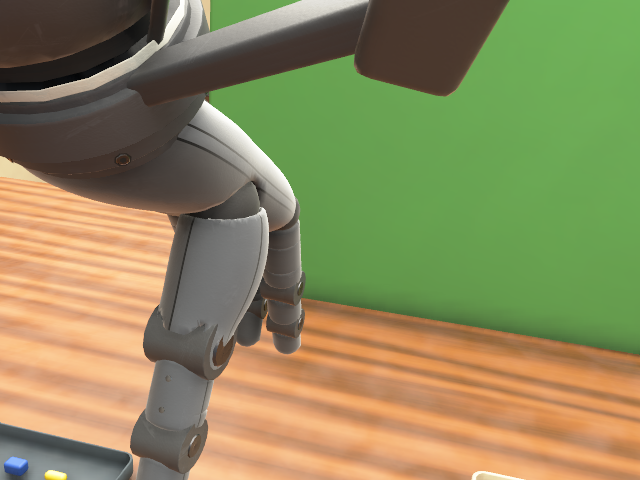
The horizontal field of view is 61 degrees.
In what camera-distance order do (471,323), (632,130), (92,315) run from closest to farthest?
(632,130)
(92,315)
(471,323)

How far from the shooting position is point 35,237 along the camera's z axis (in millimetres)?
909

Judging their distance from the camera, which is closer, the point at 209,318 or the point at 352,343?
the point at 209,318

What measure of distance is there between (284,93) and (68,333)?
0.39m

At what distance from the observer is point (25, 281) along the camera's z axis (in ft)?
2.46

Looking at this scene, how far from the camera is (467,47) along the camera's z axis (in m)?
0.08

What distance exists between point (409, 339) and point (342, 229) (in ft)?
0.55

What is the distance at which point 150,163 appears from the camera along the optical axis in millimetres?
141

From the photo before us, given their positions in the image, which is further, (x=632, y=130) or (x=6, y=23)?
(x=632, y=130)

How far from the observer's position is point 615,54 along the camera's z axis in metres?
0.59

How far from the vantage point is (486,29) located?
0.248ft

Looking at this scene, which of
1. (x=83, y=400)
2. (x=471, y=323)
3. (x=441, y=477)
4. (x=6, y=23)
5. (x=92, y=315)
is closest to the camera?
(x=6, y=23)

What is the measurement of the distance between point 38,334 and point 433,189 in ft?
1.66

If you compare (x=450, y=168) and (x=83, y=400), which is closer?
(x=83, y=400)

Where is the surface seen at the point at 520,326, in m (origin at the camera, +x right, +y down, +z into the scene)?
(0.266, 0.115, 0.714)

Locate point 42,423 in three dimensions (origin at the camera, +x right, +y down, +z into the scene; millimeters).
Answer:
(-250, 165, 485)

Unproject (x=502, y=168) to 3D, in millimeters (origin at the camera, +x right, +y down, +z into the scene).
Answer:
(222, -87, 657)

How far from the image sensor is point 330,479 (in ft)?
1.47

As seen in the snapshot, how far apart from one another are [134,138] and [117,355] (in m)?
0.53

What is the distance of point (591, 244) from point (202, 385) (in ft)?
2.01

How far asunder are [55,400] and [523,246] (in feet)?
1.82

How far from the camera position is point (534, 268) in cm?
68.6

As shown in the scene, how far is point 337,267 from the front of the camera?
74.4 cm
